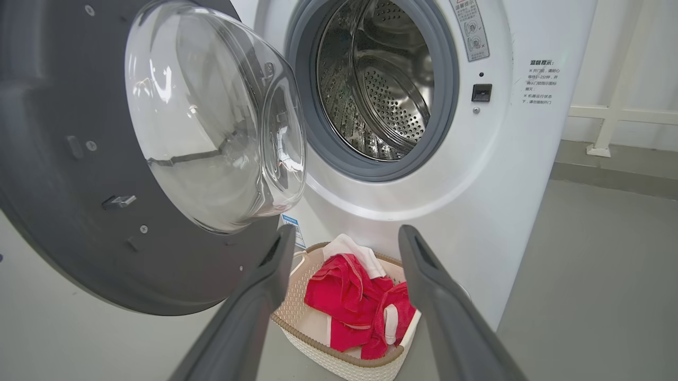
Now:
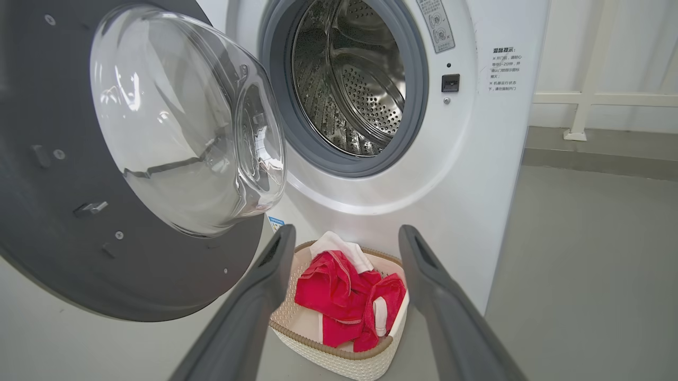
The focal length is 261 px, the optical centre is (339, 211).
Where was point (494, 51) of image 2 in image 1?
[532, 63]
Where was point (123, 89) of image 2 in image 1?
[156, 82]
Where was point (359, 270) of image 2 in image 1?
[371, 275]
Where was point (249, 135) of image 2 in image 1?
[272, 133]
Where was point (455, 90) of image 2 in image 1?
[486, 100]
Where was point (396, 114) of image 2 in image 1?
[416, 119]
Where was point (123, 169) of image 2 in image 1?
[148, 158]
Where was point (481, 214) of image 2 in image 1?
[503, 228]
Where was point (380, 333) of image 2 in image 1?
[389, 341]
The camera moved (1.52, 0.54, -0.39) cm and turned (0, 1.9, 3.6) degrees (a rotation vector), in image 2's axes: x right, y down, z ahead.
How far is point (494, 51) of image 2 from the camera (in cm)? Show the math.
Same point in image 1: (532, 63)
Lens distortion: small
Without the rotation = (532, 63) rotated by (0, -1.9, -3.6) degrees = (510, 55)
Parallax in x = 510 − 494 = 16 px
Pixels from centre = 510 − 339 = 171 px
Depth = (focal length × move right − pixels from centre × move ahead) ÷ parallax = (261 × 1.52 − 171 × (-0.39)) ÷ 16 = (396.72 − (-66.69)) ÷ 16 = 463.41 ÷ 16 = 29.0 cm
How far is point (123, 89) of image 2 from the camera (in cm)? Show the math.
Same point in image 1: (156, 82)
Lens distortion: too large to triangulate
Depth by eye ≈ 23.5 cm
